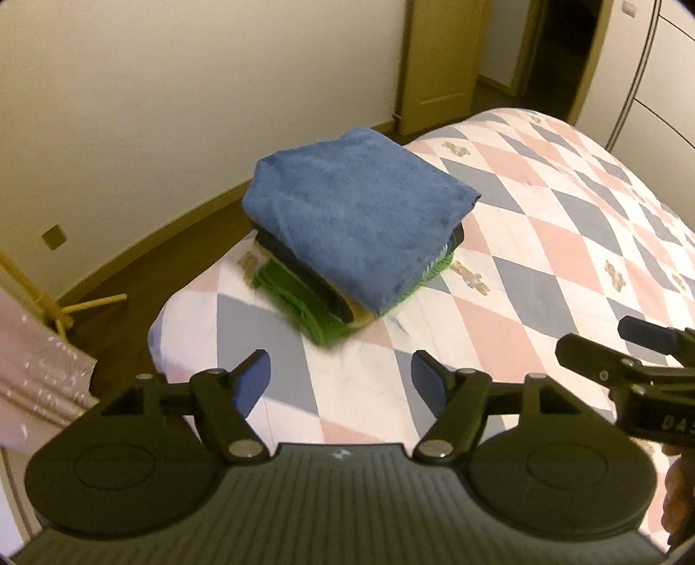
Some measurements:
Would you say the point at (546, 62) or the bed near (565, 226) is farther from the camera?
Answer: The point at (546, 62)
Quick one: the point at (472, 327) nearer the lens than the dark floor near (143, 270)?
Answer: Yes
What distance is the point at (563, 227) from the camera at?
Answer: 0.557 metres
